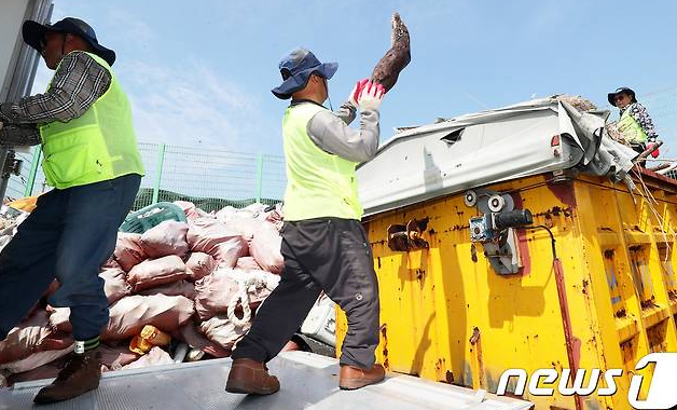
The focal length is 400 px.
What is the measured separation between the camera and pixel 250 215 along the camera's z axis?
585cm

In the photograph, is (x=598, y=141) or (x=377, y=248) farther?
(x=377, y=248)

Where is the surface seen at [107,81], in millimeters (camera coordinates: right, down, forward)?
(-938, -501, 1620)

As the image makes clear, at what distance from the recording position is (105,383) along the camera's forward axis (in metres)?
1.79

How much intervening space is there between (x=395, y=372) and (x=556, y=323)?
873mm

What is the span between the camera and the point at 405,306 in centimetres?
208

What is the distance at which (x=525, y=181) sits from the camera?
5.50 ft

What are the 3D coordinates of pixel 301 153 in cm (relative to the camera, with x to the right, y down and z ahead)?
(-16, -22, 171)

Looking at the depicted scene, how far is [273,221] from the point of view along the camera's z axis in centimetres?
525

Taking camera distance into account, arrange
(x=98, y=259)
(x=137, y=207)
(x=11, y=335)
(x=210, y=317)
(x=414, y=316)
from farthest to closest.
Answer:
1. (x=137, y=207)
2. (x=210, y=317)
3. (x=11, y=335)
4. (x=414, y=316)
5. (x=98, y=259)

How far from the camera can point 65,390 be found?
1.52 meters

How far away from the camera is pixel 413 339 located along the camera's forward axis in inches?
79.7

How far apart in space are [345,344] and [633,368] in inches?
46.5

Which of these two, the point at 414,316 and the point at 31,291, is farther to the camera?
the point at 414,316

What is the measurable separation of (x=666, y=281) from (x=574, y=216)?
112 cm

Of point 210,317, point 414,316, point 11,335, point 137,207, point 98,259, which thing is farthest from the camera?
point 137,207

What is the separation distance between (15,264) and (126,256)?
168 cm

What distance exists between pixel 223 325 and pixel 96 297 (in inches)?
60.6

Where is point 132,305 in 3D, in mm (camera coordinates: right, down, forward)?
(-1483, 724, 2872)

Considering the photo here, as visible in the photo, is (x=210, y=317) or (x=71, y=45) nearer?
(x=71, y=45)

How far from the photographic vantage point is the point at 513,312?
1645 millimetres

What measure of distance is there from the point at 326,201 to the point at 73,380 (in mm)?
1201

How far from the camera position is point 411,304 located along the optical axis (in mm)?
2056
